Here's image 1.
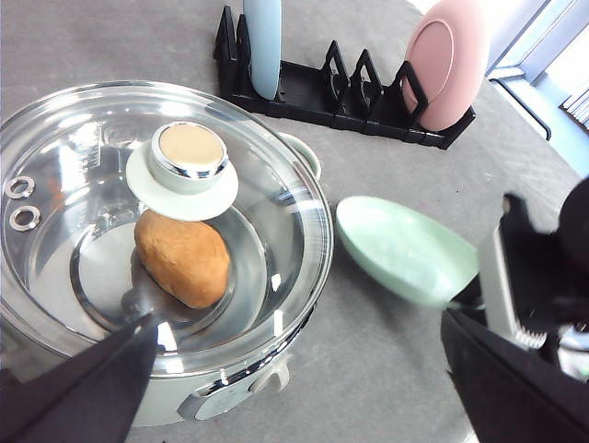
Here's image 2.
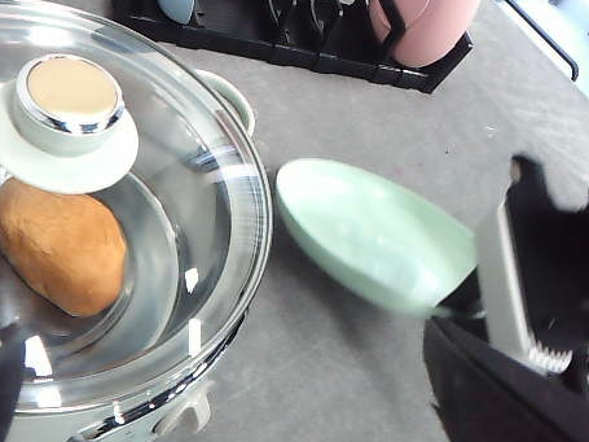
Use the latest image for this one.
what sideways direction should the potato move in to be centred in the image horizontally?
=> right
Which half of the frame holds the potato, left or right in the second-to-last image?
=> left
